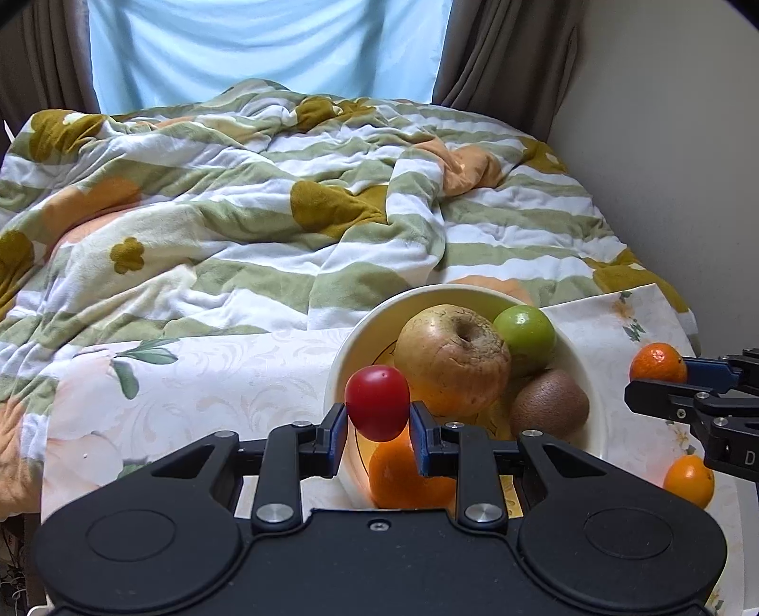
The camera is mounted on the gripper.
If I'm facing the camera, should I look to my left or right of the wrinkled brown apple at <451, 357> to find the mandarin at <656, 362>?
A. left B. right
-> A
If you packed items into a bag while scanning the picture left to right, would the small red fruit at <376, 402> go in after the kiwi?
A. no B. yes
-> A
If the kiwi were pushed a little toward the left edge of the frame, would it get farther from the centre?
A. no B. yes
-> A
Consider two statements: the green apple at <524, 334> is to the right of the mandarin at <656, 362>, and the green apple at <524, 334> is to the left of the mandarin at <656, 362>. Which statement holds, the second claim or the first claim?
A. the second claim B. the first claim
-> A
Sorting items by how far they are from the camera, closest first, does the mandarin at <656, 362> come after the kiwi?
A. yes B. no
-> B
